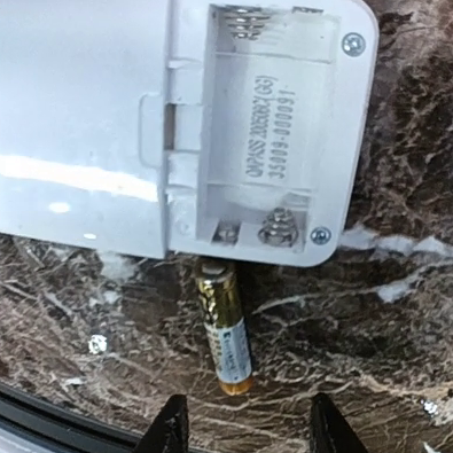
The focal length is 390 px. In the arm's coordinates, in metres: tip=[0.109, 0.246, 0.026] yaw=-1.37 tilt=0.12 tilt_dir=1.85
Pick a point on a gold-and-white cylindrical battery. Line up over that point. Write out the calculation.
Gold-and-white cylindrical battery: pixel (224, 326)
Going straight down, the gripper lands at: (254, 374)
Gap right in the image ≈ -0.008 m
Gap up in the image ≈ 0.020 m
Image right, in the arm's axes = (cos(yaw), sin(yaw)) = (cos(-1.37), sin(-1.37)) = (0.199, -0.980)
Image up, in the arm's axes = (-sin(yaw), cos(yaw)) = (0.980, 0.199)
Move = gap right × image right + gap up × image up = -0.008 × (0.199, -0.980) + 0.020 × (0.980, 0.199) = (0.018, 0.012) m
New position = tip + move = (0.109, 0.246) + (0.018, 0.012) = (0.127, 0.258) m
Length of the move = √(0.018² + 0.012²) = 0.022 m
Lined up already (within 0.02 m)? 0.022 ≥ 0.02, so no
